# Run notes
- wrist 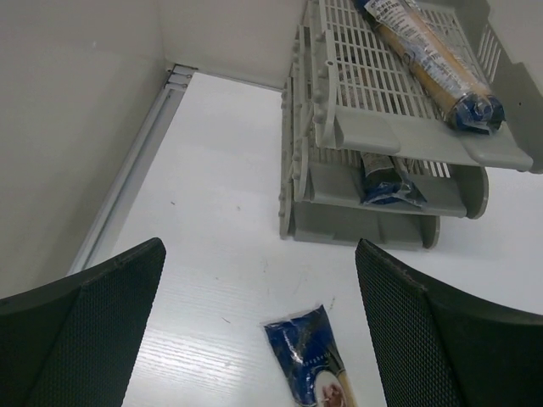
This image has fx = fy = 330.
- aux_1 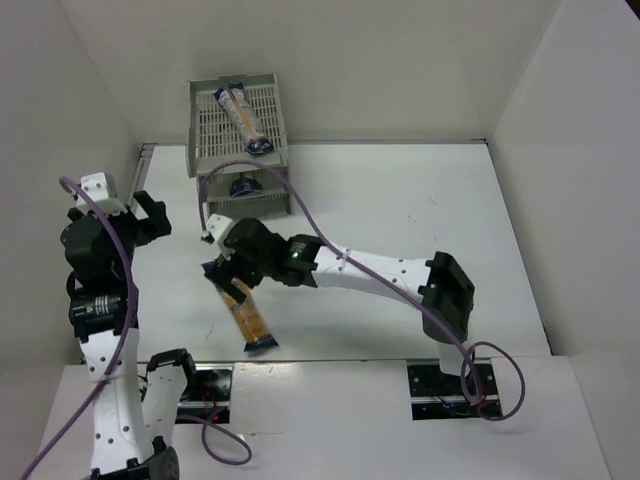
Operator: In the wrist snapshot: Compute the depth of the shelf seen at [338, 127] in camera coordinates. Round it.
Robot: 33 cm.
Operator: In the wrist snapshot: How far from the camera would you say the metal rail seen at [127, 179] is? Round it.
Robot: 55 cm.
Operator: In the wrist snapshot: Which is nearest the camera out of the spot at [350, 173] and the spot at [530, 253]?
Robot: The spot at [350, 173].
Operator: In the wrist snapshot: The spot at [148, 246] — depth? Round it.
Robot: 13 cm.
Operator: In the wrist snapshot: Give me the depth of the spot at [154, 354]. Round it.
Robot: 40 cm.
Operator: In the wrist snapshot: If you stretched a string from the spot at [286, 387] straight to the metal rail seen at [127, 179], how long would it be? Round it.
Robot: 39 cm.
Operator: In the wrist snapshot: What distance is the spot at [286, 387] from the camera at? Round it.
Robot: 41 cm.
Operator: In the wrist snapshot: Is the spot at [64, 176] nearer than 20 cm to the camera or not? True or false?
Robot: False.
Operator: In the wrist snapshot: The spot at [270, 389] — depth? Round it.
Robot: 40 cm.
